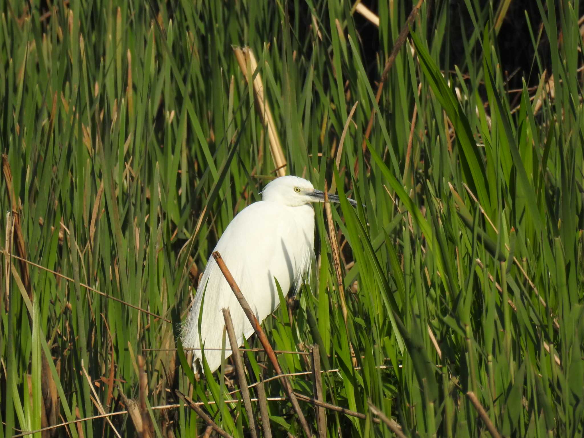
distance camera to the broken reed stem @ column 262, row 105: 1.76m
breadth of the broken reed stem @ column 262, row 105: 0.02m
